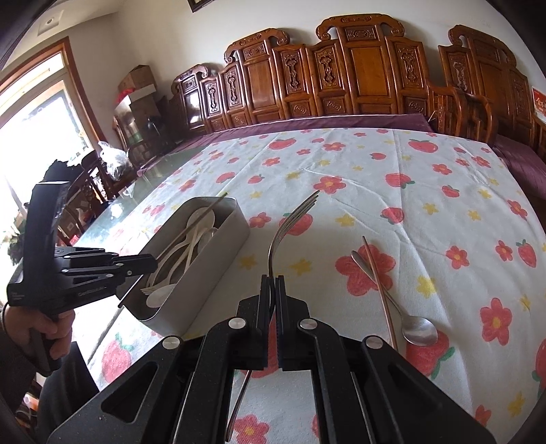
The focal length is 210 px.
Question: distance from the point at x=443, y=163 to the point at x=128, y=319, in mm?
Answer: About 640 mm

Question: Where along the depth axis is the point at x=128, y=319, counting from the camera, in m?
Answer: About 0.249 m

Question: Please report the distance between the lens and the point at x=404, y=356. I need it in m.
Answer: About 0.135 m

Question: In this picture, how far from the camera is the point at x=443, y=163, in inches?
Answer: About 12.1 in

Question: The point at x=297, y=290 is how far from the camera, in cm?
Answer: About 22.4 cm

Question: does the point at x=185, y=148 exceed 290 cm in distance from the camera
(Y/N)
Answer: N

